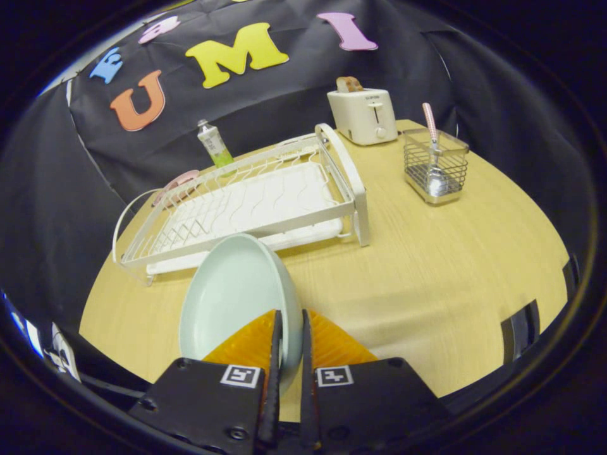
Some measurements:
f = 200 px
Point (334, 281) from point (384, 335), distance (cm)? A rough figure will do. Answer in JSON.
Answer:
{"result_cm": 9}
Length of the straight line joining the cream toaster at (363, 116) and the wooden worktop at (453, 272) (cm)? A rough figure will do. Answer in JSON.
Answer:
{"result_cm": 41}
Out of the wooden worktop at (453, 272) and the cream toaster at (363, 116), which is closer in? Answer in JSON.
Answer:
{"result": "wooden worktop"}
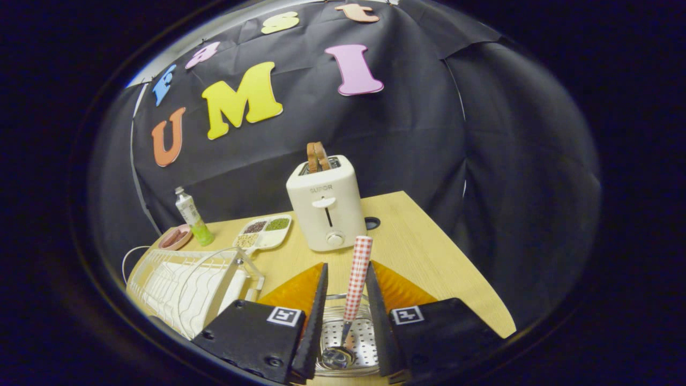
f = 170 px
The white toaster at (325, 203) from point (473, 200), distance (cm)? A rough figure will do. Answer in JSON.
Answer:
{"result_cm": 66}
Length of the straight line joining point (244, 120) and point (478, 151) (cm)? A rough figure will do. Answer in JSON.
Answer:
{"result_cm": 87}
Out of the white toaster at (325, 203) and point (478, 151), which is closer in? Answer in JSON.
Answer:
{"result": "white toaster at (325, 203)"}
